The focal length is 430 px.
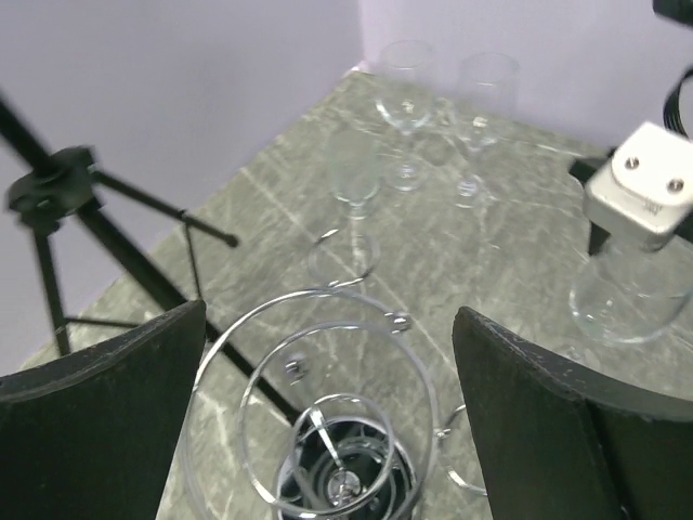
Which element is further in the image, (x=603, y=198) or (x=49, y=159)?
(x=49, y=159)

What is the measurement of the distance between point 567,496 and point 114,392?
9.1 cm

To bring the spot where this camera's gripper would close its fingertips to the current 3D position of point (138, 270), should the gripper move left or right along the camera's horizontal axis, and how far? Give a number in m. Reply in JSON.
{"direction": "left", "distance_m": 0.156}

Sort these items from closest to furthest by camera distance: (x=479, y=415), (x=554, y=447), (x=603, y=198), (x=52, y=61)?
(x=554, y=447), (x=479, y=415), (x=603, y=198), (x=52, y=61)

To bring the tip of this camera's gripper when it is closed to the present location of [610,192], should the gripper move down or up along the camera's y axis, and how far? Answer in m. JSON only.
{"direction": "up", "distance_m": 0.051}

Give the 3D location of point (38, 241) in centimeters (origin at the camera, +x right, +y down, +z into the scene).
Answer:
(-23.3, -1.6, 31.8)

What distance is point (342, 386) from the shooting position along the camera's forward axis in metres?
0.484

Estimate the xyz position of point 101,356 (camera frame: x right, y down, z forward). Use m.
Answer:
(-0.054, 0.021, 0.093)

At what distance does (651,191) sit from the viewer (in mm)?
183

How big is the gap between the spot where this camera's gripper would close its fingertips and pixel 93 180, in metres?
0.251

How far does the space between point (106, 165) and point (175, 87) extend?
13.9cm

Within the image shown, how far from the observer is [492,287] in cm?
53.6

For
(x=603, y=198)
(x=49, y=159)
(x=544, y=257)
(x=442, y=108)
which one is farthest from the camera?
(x=442, y=108)

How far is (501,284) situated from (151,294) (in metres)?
0.406

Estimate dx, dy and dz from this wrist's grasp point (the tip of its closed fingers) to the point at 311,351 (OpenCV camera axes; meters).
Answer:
(-0.035, 0.090, 0.364)

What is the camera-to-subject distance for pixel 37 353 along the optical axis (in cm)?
55.4

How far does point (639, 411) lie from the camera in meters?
0.060

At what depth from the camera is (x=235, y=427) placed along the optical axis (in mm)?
471

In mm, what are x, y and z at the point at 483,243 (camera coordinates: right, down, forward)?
(188, -27, 576)

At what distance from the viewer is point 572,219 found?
1.911 ft

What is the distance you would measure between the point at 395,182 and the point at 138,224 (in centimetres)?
38.6

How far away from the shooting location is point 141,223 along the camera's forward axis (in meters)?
0.609

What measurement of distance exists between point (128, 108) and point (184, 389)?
51.0cm

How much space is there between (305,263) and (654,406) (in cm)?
53.5

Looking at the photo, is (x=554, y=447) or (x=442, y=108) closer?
(x=554, y=447)

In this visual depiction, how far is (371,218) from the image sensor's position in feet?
2.043

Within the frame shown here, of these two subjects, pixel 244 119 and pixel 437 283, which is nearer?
pixel 437 283
